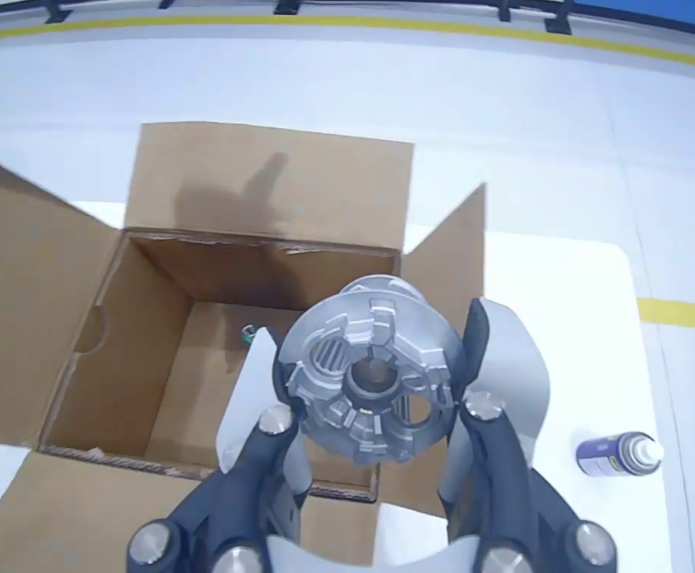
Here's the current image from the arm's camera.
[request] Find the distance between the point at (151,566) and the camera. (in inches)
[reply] 2.6 in.
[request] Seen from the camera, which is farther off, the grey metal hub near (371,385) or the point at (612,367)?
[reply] The point at (612,367).
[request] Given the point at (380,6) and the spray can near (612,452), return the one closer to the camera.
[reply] The spray can near (612,452).
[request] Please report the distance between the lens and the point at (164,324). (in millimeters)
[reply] 478 mm.
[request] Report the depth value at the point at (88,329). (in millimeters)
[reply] 363 mm.
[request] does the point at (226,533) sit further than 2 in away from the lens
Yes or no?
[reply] Yes.
